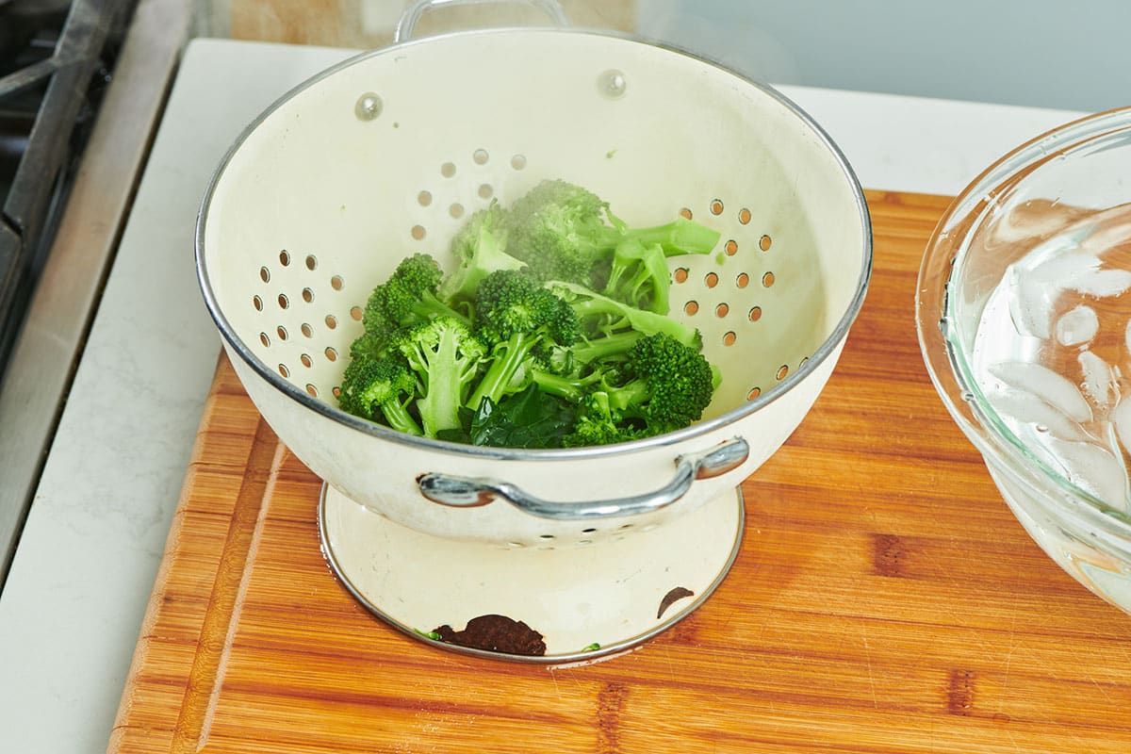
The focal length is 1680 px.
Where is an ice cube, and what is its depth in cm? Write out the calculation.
Pixel: (1044, 386)
Edges: (991, 364), (1090, 410)
Span in pixels = sqrt((1090 - 991)**2 + (410 - 364)**2) = 109 px
True span ~ 4.1 cm
Depth = focal length * true span / span in pixels = 1680 * 4.1 / 109 = 63.2 cm
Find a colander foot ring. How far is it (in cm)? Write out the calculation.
Pixel: (532, 583)
Edges: (338, 577), (718, 583)
Span in pixels = sqrt((718 - 338)**2 + (583 - 577)**2) = 380 px
True span ~ 13.9 cm
Depth = focal length * true span / span in pixels = 1680 * 13.9 / 380 = 61.5 cm
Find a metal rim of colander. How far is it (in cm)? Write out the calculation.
Pixel: (533, 452)
Edges: (199, 281), (869, 276)
Span in pixels = sqrt((869 - 199)**2 + (281 - 276)**2) = 670 px
True span ~ 21.1 cm
Depth = focal length * true span / span in pixels = 1680 * 21.1 / 670 = 52.9 cm
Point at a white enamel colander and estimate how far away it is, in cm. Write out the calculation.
Pixel: (482, 151)
Edges: (197, 254), (866, 264)
Span in pixels = sqrt((866 - 197)**2 + (264 - 254)**2) = 669 px
True span ~ 26.0 cm
Depth = focal length * true span / span in pixels = 1680 * 26.0 / 669 = 65.3 cm
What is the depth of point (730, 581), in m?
0.63
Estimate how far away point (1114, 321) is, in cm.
66.1
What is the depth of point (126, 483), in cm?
67.3
